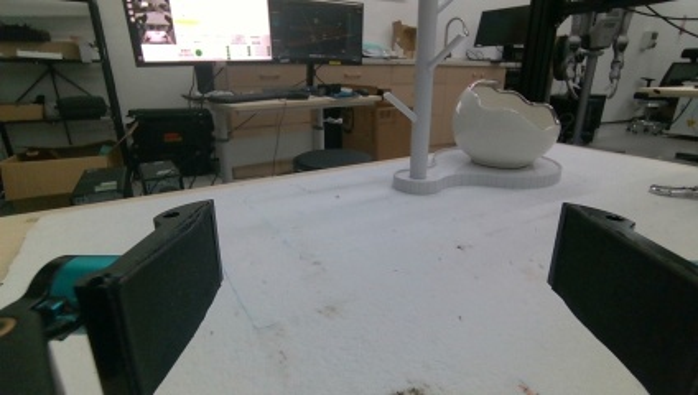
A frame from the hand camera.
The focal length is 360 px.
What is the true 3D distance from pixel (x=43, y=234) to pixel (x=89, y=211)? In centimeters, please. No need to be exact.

5 centimetres

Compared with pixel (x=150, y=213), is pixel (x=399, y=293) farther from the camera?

no

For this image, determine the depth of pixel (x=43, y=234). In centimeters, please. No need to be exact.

31 centimetres

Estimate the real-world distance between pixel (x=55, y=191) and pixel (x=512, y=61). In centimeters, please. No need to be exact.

379 centimetres

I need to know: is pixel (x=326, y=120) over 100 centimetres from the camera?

yes

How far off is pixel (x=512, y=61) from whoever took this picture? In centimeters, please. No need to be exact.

341 centimetres

